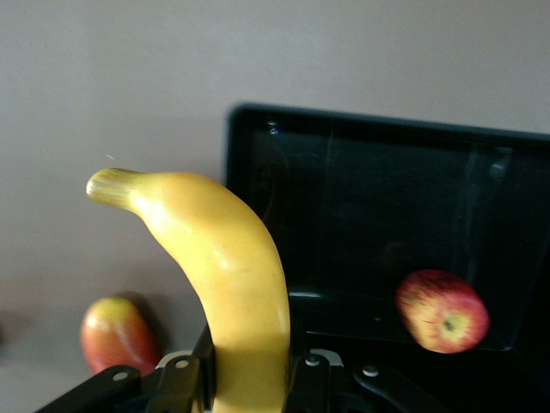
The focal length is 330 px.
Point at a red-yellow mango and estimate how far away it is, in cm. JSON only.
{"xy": [116, 334], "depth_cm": 32.1}
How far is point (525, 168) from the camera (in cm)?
30.9
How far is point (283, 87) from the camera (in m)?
0.29
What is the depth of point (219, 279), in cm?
12.1
